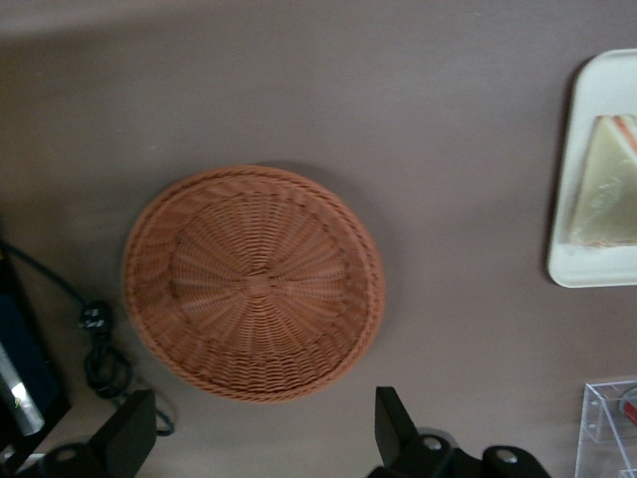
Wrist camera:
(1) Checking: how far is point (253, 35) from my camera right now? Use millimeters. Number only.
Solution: 396
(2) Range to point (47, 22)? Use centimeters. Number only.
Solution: 39.5
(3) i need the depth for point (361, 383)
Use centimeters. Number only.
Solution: 53.5
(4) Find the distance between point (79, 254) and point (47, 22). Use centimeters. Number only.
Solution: 25.4
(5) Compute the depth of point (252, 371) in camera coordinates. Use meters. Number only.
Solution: 0.494
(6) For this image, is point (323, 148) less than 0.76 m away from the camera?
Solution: Yes
